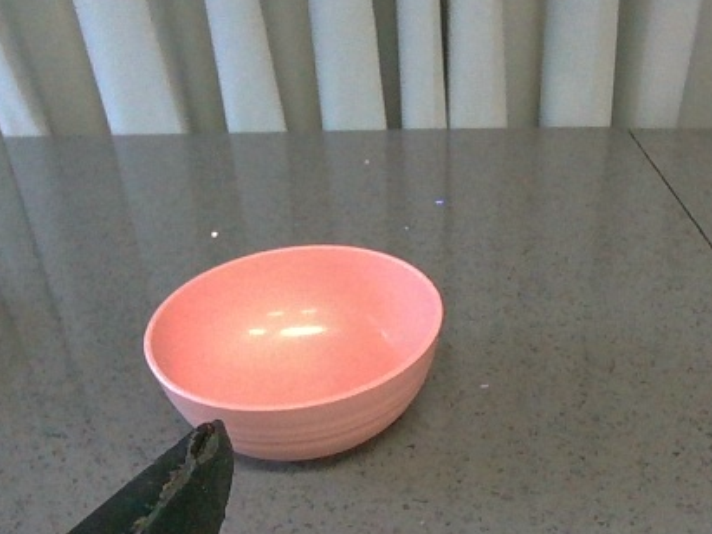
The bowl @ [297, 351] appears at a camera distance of 39cm.
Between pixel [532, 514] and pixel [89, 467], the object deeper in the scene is pixel [89, 467].
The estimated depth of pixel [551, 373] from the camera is 36cm.
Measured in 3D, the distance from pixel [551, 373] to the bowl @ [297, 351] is 14cm.
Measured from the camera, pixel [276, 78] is 73cm away.
